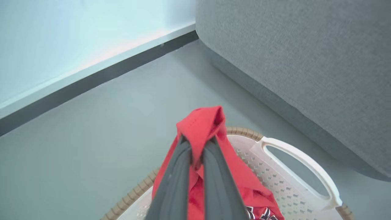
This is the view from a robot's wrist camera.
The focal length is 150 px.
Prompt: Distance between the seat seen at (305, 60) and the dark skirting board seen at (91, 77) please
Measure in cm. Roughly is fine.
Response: 47

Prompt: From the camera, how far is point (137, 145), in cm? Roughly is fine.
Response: 35

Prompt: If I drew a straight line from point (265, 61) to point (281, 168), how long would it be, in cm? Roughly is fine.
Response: 19

